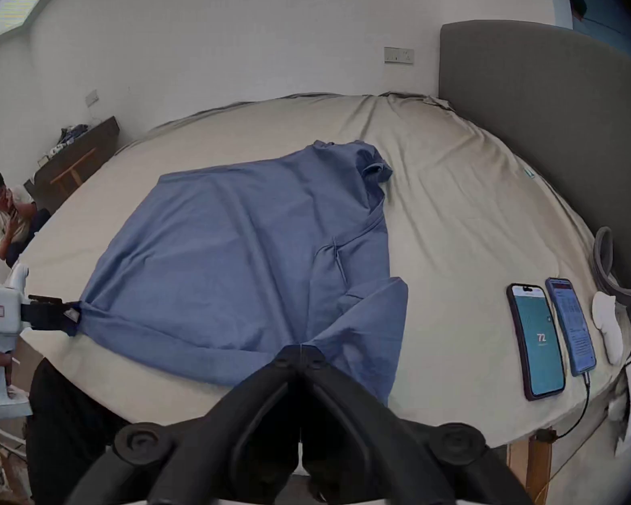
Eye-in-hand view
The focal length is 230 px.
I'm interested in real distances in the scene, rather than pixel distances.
Query: Please compute the straight-line distance between the spot at (405, 113) and the spot at (217, 151). Reply in plain English.
Result: The vector from the spot at (405, 113) to the spot at (217, 151) has a length of 74.5 centimeters.
Query: is the camera less than 110 centimeters away from the spot at (405, 113)
Result: yes
Query: At what distance from the camera does the spot at (342, 168) appear? Reply in plain English.
Result: The spot at (342, 168) lies at roughly 39.0 centimeters from the camera.
Query: Range to the spot at (251, 125)? Reply in plain English.
Result: The camera is separated from the spot at (251, 125) by 78.4 centimeters.
Query: Depth to the spot at (428, 96), please. Reply in plain English.
Result: The depth at the spot at (428, 96) is 104.6 centimeters.
